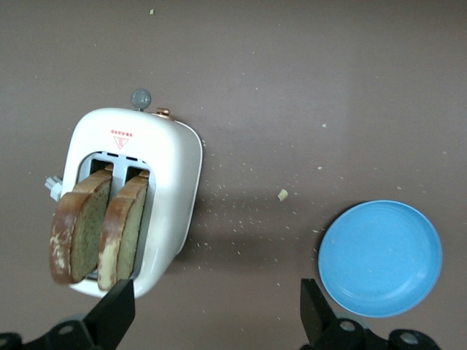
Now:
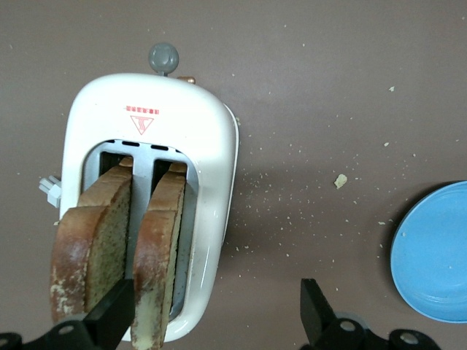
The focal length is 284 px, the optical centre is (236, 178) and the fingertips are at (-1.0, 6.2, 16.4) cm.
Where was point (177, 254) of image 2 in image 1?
[139, 234]
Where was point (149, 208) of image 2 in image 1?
[117, 196]
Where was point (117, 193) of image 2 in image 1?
[99, 186]
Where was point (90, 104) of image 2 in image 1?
[88, 127]
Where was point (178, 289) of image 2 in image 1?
[138, 260]
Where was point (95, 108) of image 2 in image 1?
[91, 129]
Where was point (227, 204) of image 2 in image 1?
[186, 205]
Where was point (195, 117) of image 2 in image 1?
[156, 140]
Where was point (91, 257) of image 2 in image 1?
[77, 222]
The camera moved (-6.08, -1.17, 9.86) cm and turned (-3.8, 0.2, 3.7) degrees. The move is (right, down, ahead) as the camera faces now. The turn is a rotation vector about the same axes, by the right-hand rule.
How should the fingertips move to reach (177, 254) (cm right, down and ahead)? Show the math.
Same point in image 1: (139, 234)
Lens distortion: small
Corrected for the turn = (139, 234) rotated by (3.8, -0.2, -3.7) degrees = (142, 221)
Parallax in x = 142 - 177 = -35 px
Pixels from centre = 142 - 236 = -94 px
Depth = (focal length · move right - pixels from centre · move ahead) / parallax = (284 · (-6.08) - (-94) · 9.86) / (-35) = (-1726.72 - (-926.84)) / (-35) = -799.88 / (-35) = 22.9 cm
Right of the camera = (x - centre x) · depth / focal length = (177 - 236) · 22.9 / 284 = -4.8 cm
Down from the camera = (y - centre y) · depth / focal length = (254 - 178) · 22.9 / 284 = 6.1 cm
From the fingertips = (right, down, depth) - fingertips = (-4.8, 6.1, 22.9) - (-1.0, 6.2, 16.4) = (-3.8, -0.1, 6.5) cm
Is that point where the fingertips would close? no
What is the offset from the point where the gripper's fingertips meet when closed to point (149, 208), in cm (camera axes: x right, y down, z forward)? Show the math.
Same point in image 1: (117, 196)
Lens distortion: small
Corrected for the turn = (117, 196) rotated by (3.8, -0.2, -3.7) degrees = (117, 185)
Parallax in x = 117 - 149 = -32 px
Pixels from centre = 117 - 236 = -119 px
Depth = (focal length · move right - pixels from centre · move ahead) / parallax = (284 · (-6.08) - (-119) · 9.86) / (-32) = (-1726.72 - (-1173.34)) / (-32) = -553.38 / (-32) = 17.3 cm
Right of the camera = (x - centre x) · depth / focal length = (149 - 236) · 17.3 / 284 = -5.3 cm
Down from the camera = (y - centre y) · depth / focal length = (208 - 178) · 17.3 / 284 = 1.8 cm
From the fingertips = (right, down, depth) - fingertips = (-5.3, 1.8, 17.3) - (-1.0, 6.2, 16.4) = (-4.3, -4.4, 0.9) cm
Is that point where the fingertips would close? no
